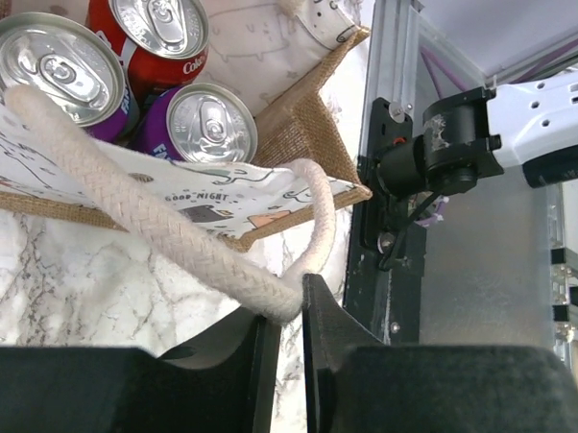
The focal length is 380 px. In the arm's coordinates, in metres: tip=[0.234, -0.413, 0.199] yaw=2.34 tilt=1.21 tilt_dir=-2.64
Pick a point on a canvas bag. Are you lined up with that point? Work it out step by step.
Canvas bag: at (298, 129)
Going straight down, the gripper lands at: (166, 307)
Gap right in the picture ≈ 0.037 m
Gap up in the picture ≈ 0.104 m
Picture right, in the arm's axes = (cos(yaw), sin(yaw)) = (cos(2.34), sin(2.34)) = (-0.696, 0.718)
Picture up, in the arm's axes = (-sin(yaw), cos(yaw)) = (-0.718, -0.696)
Move = gap right × picture right + gap up × picture up = 0.037 × (-0.696, 0.718) + 0.104 × (-0.718, -0.696) = (-0.100, -0.046) m
Target = tip + move = (0.234, -0.413) + (-0.100, -0.046) = (0.134, -0.459) m
Length of the move = √((-0.100)² + (-0.046)²) = 0.110 m
Lined up (within 0.02 m)? 0.110 ≥ 0.02, so no
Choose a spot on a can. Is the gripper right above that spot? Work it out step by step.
Can: at (197, 124)
Going straight down, the gripper lands at: (166, 307)
Gap right in the picture ≈ -0.023 m (as if seen from straight overhead; perspective puts the point's pixel right of the landing spot)
Gap up in the picture ≈ 0.091 m
Picture right, in the arm's axes = (cos(yaw), sin(yaw)) = (cos(2.34), sin(2.34)) = (-0.696, 0.718)
Picture up, in the arm's axes = (-sin(yaw), cos(yaw)) = (-0.718, -0.696)
Move = gap right × picture right + gap up × picture up = -0.023 × (-0.696, 0.718) + 0.091 × (-0.718, -0.696) = (-0.049, -0.080) m
Target = tip + move = (0.234, -0.413) + (-0.049, -0.080) = (0.185, -0.493) m
Length of the move = √((-0.049)² + (-0.080)²) = 0.094 m
Lined up (within 0.02 m)? 0.094 ≥ 0.02, so no
